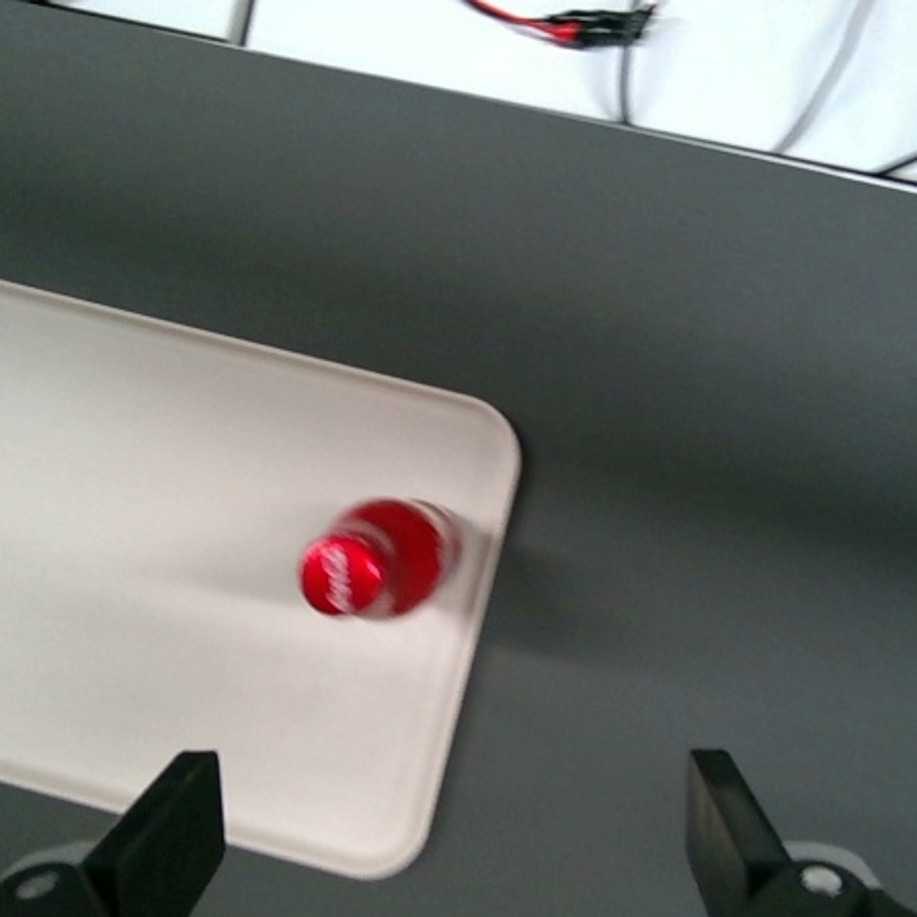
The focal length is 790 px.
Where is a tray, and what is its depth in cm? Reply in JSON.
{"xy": [83, 491], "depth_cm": 44.0}
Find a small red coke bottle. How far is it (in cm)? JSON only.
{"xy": [388, 552], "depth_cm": 28.8}
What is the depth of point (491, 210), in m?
0.441
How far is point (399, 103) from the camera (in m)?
0.442
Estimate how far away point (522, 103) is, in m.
0.443
